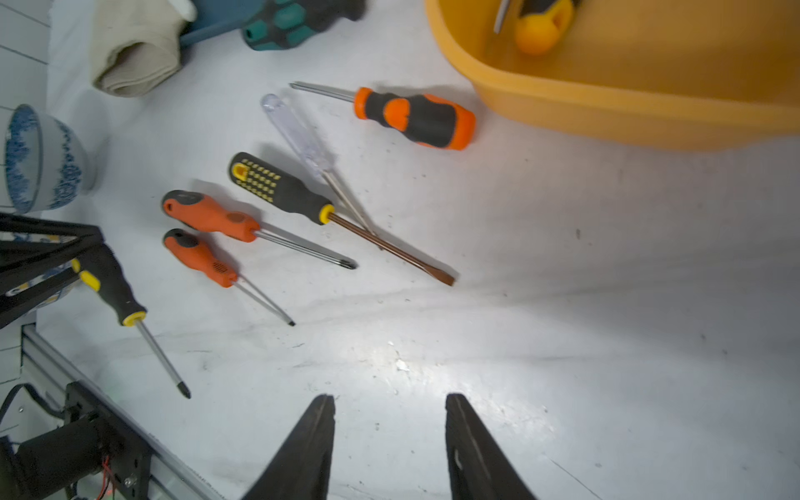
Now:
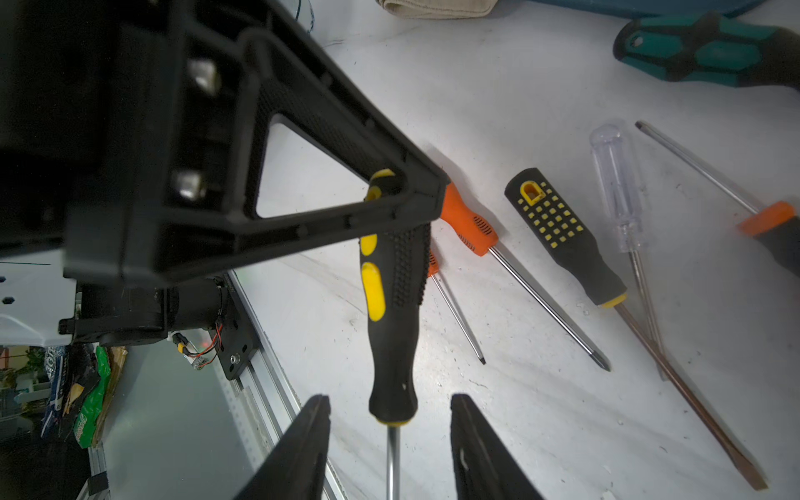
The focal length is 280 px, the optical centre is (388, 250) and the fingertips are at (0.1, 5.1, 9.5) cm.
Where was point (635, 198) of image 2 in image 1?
[309, 136]
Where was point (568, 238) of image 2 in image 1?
[273, 189]
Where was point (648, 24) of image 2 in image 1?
[246, 20]
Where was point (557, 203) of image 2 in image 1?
[257, 168]
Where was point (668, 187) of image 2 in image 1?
[327, 116]
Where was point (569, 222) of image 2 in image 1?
[269, 177]
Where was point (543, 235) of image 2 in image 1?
[262, 197]
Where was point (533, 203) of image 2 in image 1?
[245, 178]
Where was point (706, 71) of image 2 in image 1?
[291, 31]
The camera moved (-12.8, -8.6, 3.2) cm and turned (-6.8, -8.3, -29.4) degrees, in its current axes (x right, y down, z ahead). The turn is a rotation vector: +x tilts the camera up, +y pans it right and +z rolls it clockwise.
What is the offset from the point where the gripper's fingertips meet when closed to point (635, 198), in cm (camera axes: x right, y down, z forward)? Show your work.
Match in image 1: (309, 136)
Lens distortion: small
Without the rotation = (309, 136) rotated by (6.8, 8.3, 29.4) degrees = (423, 83)
Parallax in x = 423 − 635 = -212 px
Pixels from centre = 423 − 388 = 35 px
Depth = (focal length × move right − pixels from centre × move ahead) ÷ parallax = (280 × (-12.8) − 35 × 3.2) ÷ (-212) = (-3584 − 112) ÷ (-212) = -3696 ÷ (-212) = 17.4 cm
Right of the camera ≈ 15.5 cm
Down from the camera ≈ -3.0 cm
Offset = (right, down, depth) − fingertips = (15.5, -3.0, 17.4) − (0.1, 5.1, 9.5) = (15.4, -8.1, 7.9) cm
Between the fingers? no
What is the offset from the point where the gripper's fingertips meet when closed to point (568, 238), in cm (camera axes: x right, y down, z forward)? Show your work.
Match in image 1: (273, 189)
Lens distortion: small
Without the rotation = (273, 189) rotated by (6.8, 8.3, 29.4) degrees = (365, 118)
Parallax in x = 365 − 568 = -203 px
Pixels from centre = 365 − 388 = -23 px
Depth = (focal length × move right − pixels from centre × move ahead) ÷ parallax = (280 × (-12.8) − (-23) × 3.2) ÷ (-203) = (-3584 − (-73.6)) ÷ (-203) = -3510.4 ÷ (-203) = 17.3 cm
Right of the camera = (x − centre x) × depth ÷ focal length = (568 − 388) × 17.3 ÷ 280 = 11.1 cm
Down from the camera = (y − centre y) × depth ÷ focal length = (238 − 250) × 17.3 ÷ 280 = -0.7 cm
Offset = (right, down, depth) − fingertips = (11.1, -0.7, 17.3) − (0.1, 5.1, 9.5) = (11.0, -5.8, 7.8) cm
Between the fingers? no
